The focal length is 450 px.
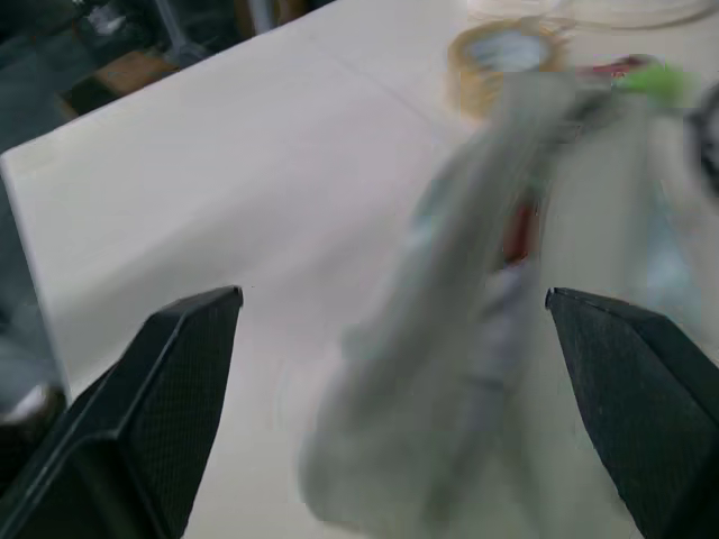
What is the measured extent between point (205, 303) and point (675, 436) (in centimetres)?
7.8

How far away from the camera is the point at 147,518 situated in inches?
2.45

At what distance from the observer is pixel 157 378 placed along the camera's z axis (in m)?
0.06

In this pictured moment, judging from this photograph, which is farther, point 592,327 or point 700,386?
point 592,327

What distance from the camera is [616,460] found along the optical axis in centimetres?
7.6

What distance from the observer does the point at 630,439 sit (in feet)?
0.24

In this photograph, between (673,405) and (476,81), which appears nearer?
(673,405)

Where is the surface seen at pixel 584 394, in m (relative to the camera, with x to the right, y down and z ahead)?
(0.046, 0.025, 0.088)

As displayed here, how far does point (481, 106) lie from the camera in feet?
1.41

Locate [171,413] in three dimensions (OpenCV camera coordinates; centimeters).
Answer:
(-2.7, 2.2, 6.6)

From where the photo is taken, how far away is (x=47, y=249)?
1.311 ft

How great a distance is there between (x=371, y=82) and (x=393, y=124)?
0.273ft

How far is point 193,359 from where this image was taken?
7.4 cm

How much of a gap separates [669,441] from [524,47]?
18.45 inches

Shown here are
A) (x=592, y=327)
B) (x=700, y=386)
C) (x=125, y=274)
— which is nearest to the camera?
(x=700, y=386)

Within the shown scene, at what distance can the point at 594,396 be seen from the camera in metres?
0.08

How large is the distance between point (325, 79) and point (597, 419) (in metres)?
0.50

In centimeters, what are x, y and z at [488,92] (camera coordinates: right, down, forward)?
(12.6, -16.6, 41.6)

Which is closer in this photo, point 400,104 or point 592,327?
point 592,327

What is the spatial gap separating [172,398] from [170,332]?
0.01 metres

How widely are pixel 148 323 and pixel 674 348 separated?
85 mm

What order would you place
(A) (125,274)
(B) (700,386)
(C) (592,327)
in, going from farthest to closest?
(A) (125,274) > (C) (592,327) > (B) (700,386)

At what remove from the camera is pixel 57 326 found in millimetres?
348
